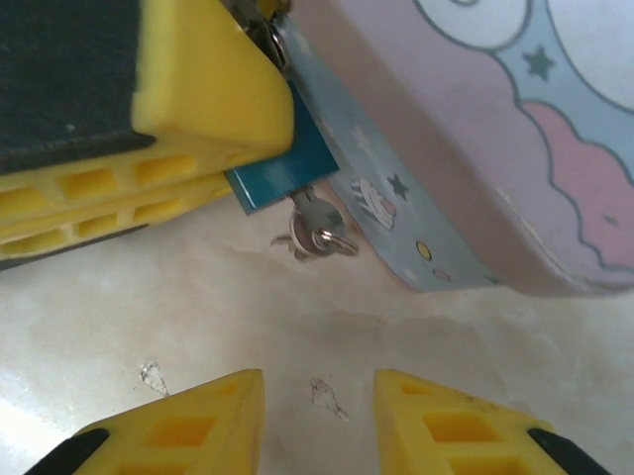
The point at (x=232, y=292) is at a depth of 12.3 cm.
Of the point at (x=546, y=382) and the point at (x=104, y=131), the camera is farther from the point at (x=546, y=382).
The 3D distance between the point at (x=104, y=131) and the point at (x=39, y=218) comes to 2.5 cm.
